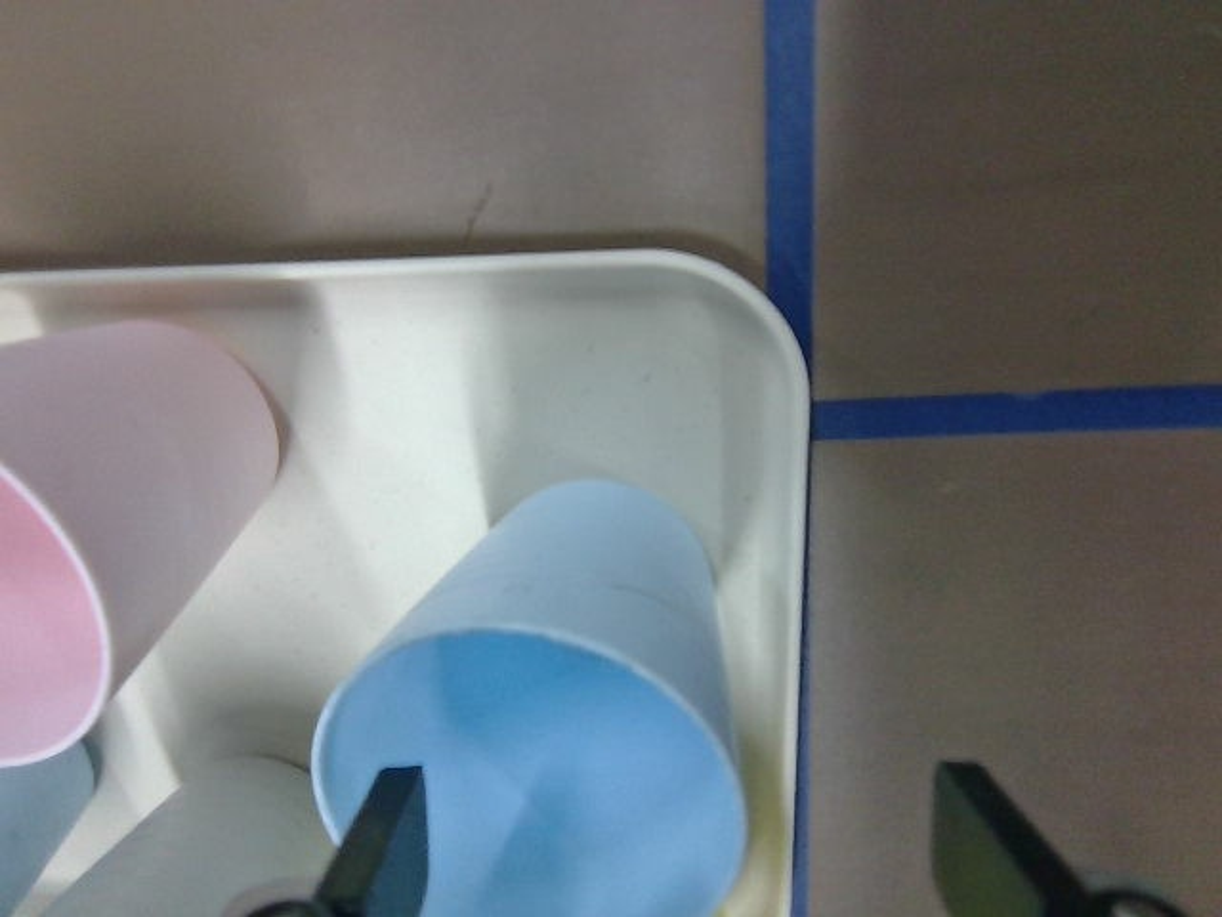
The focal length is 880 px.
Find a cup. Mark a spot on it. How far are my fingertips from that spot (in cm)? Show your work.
Where the fingertips would meet: pixel (684, 779), depth ≈ 16.0 cm
Cup: pixel (562, 755), depth ≈ 19.7 cm
Ahead = object depth − fingertip depth = 19.7 − 16.0 = 3.7 cm
Right of the fingertips ≈ -2.5 cm
Down from the fingertips ≈ 0.8 cm
Distance = √(ahead² + right² + down²) = √(3.7² + (-2.5)² + 0.8²) = 4.5 cm
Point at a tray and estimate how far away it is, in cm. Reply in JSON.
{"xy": [440, 386], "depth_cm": 21.3}
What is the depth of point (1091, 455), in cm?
20.1
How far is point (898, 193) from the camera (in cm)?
18.5
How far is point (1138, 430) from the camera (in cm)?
19.7
